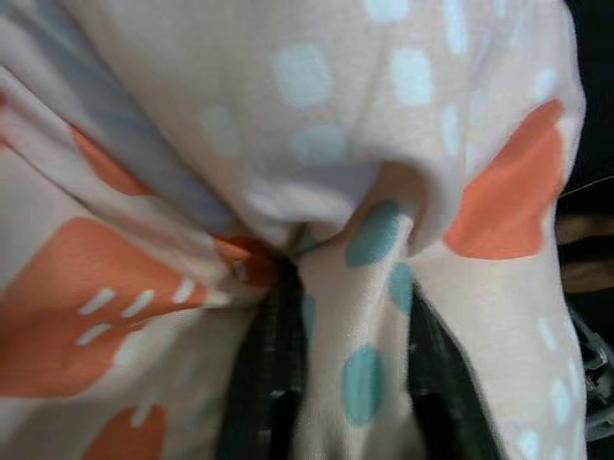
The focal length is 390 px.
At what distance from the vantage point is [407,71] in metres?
0.06

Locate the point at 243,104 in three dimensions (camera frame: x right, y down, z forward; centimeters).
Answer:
(-1.0, -1.9, 6.0)

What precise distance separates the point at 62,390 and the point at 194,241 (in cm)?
3.9

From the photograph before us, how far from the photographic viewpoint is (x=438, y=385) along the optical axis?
0.07 meters

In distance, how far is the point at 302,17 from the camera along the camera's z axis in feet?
0.19

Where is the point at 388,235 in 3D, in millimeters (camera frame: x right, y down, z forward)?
(14, 1, 71)

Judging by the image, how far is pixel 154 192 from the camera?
8.2 centimetres

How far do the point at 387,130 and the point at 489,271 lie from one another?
64 millimetres

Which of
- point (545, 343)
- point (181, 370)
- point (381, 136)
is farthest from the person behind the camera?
point (545, 343)

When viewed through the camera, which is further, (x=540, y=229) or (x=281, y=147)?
(x=540, y=229)

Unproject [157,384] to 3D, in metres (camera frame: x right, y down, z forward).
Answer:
(-0.033, 0.033, 0.084)

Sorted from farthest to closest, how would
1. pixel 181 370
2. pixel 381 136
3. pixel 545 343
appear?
pixel 545 343
pixel 181 370
pixel 381 136

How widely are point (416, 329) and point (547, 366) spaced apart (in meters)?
0.06

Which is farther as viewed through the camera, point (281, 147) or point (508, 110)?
point (508, 110)

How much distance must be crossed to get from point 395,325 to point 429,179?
27 millimetres

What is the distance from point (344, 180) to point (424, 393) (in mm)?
39

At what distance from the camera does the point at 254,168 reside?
0.07 m

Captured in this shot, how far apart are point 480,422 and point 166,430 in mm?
60

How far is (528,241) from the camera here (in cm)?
11.2

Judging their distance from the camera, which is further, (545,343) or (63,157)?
(545,343)

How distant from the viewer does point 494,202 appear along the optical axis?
0.358ft

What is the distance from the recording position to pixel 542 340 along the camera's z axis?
10.9 cm

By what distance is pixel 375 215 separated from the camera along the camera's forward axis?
0.07 metres
